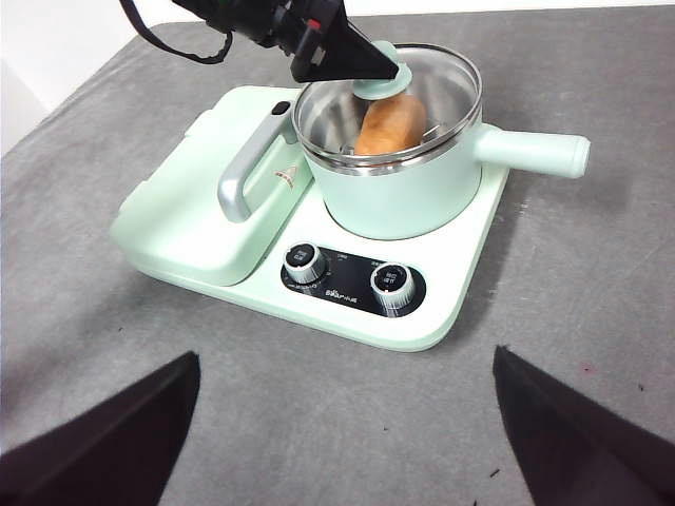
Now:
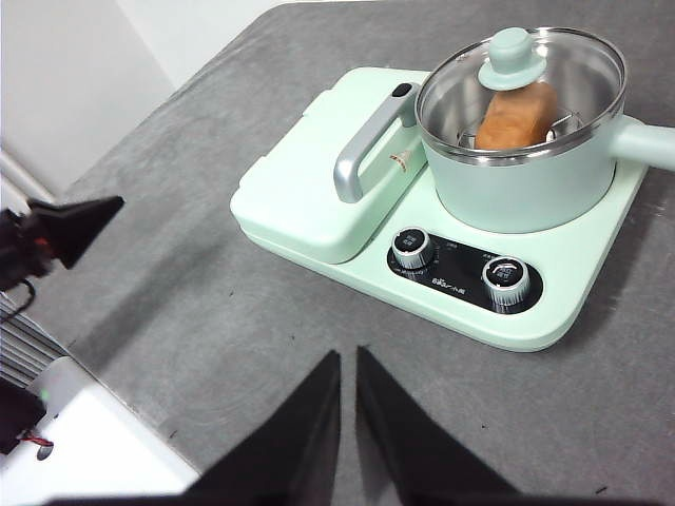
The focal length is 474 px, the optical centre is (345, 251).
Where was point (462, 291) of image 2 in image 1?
[354, 300]
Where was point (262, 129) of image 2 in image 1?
[145, 152]
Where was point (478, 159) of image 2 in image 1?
[358, 170]
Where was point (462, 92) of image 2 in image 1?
[339, 108]
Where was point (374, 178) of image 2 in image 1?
[262, 196]
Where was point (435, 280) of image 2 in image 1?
[328, 292]
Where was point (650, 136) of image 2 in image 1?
[508, 141]
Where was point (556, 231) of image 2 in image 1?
[434, 234]
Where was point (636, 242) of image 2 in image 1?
[506, 238]
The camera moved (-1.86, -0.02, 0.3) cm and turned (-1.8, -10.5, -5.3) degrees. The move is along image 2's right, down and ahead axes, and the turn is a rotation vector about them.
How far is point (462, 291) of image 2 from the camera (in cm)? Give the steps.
In image 1: (354, 300)
Lens distortion: small
With the camera's turn undone = (354, 300) rotated by (1.8, 10.5, 5.3) degrees = (438, 290)
Parallax in x = 438 - 462 = -24 px
Pixels from centre = 438 - 345 = 93 px
Depth = (focal length * move right - pixels from centre * move ahead) / parallax = (474 * (-1.86) - 93 * 0.3) / (-24) = (-881.64 - 27.9) / (-24) = -909.54 / (-24) = 37.9 cm
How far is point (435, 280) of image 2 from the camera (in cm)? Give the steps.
In image 1: (328, 292)
Lens distortion: small
With the camera's turn undone = (328, 292) rotated by (1.8, 10.5, 5.3) degrees = (412, 280)
Parallax in x = 412 - 435 = -23 px
Pixels from centre = 412 - 345 = 67 px
Depth = (focal length * move right - pixels from centre * move ahead) / parallax = (474 * (-1.86) - 67 * 0.3) / (-23) = (-881.64 - 20.1) / (-23) = -901.74 / (-23) = 39.2 cm
